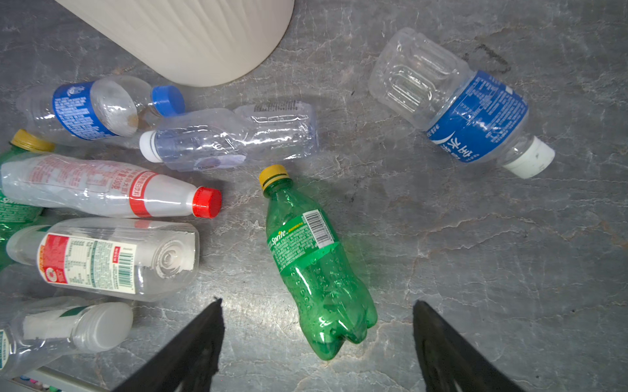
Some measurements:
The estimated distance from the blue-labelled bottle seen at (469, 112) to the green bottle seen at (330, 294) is 17.4 cm.
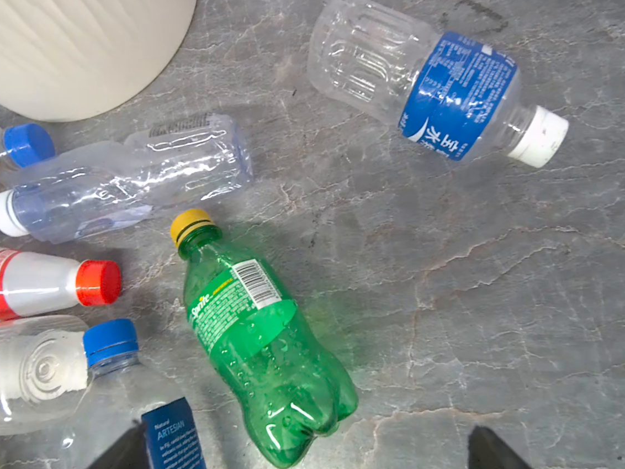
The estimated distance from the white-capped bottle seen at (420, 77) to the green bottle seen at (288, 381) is 17.7 cm.
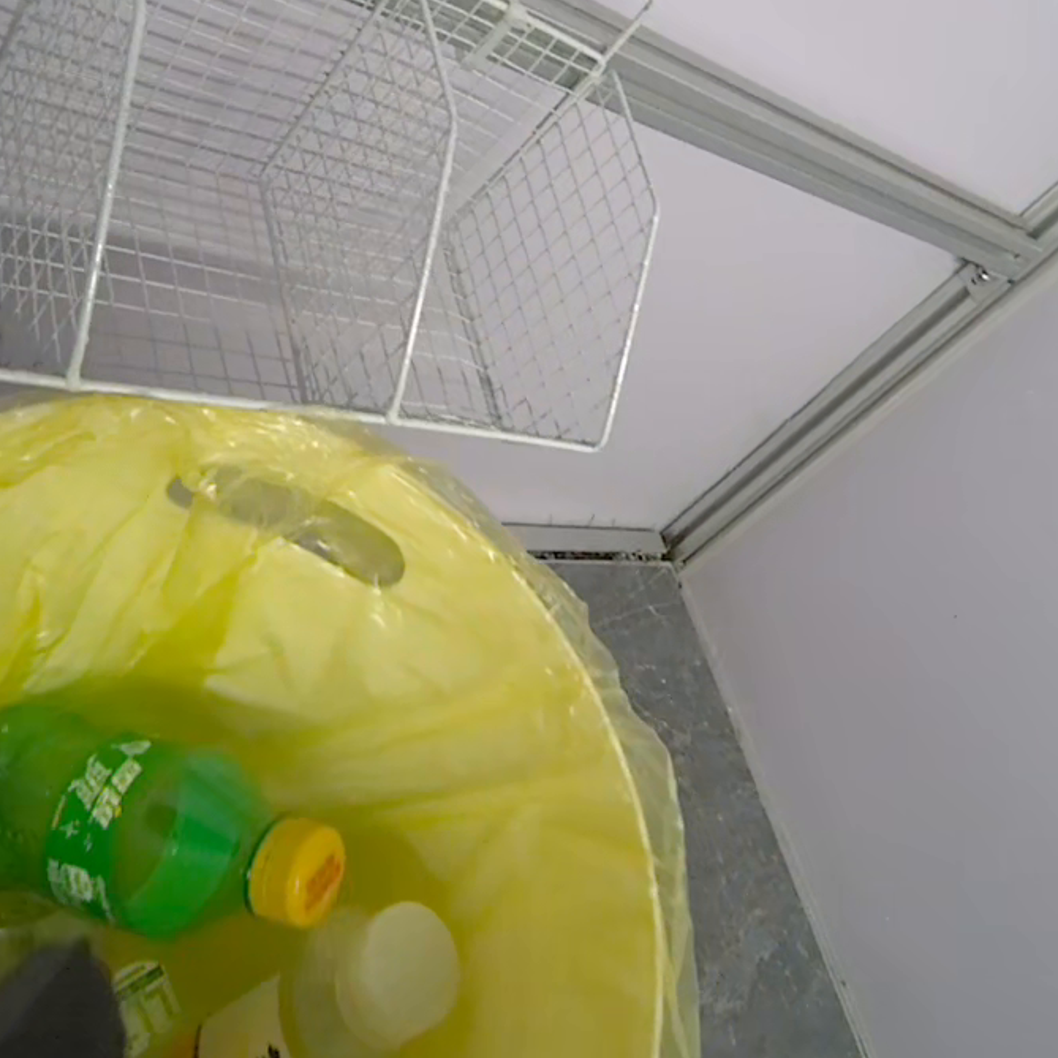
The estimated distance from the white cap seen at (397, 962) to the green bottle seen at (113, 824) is 10.8 cm.
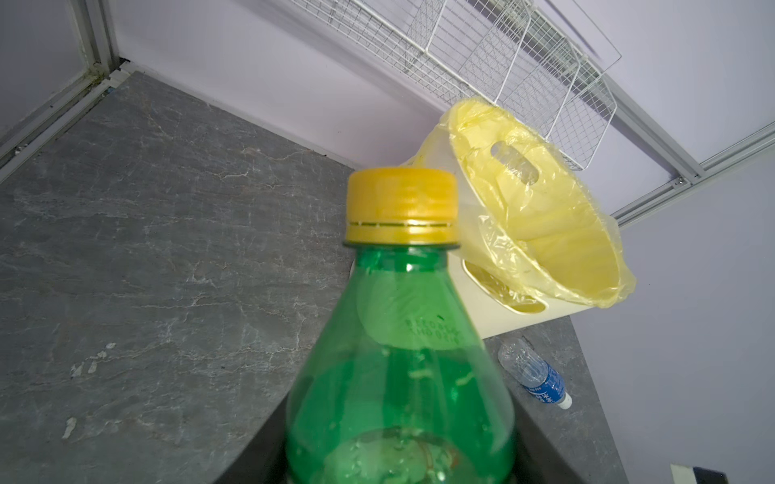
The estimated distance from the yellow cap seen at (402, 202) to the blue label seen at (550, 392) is 61.4 cm.
